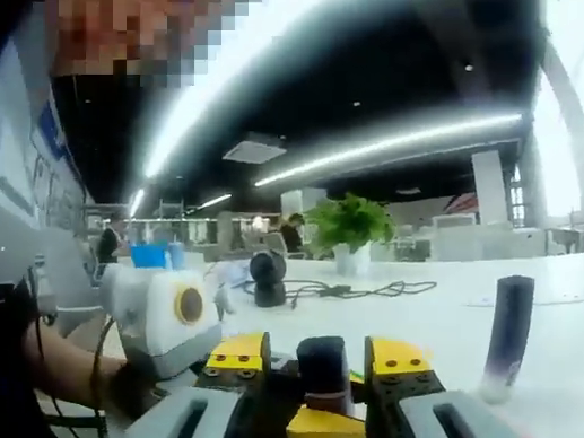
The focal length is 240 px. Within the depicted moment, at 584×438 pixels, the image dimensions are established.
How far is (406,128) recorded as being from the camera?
327.7 centimetres

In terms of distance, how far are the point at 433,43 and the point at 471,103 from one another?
1.388m

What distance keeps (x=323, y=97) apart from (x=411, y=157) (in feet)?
7.883

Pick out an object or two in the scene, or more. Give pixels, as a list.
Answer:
- cable (336, 290)
- tube (507, 333)

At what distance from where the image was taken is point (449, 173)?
14.163 ft

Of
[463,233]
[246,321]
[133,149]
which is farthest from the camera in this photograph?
[133,149]

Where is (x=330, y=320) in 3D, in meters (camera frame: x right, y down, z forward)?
(0.071, 0.200, 0.440)

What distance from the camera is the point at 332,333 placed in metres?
0.367

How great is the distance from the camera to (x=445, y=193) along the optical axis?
14.263 feet

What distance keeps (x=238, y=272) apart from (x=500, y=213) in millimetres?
5018

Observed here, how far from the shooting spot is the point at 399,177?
4858 mm

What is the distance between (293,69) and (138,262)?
2288mm

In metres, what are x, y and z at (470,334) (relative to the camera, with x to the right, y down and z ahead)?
(0.260, 0.177, 0.254)

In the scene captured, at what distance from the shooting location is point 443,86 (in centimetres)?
218.7

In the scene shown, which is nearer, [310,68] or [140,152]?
[310,68]

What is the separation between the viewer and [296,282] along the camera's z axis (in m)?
0.846

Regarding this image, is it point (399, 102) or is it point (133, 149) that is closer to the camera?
point (399, 102)

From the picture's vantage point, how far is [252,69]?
2189 millimetres
